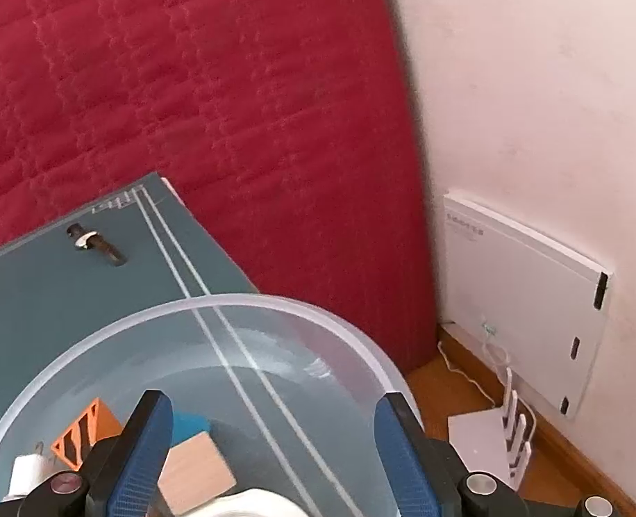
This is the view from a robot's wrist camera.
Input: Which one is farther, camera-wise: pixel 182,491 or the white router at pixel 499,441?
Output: The white router at pixel 499,441
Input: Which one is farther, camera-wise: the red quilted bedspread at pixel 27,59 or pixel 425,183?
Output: Pixel 425,183
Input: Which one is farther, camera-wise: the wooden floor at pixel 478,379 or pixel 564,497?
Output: The wooden floor at pixel 478,379
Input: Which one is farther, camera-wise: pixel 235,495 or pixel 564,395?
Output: Pixel 564,395
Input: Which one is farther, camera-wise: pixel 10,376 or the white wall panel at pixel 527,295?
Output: The white wall panel at pixel 527,295
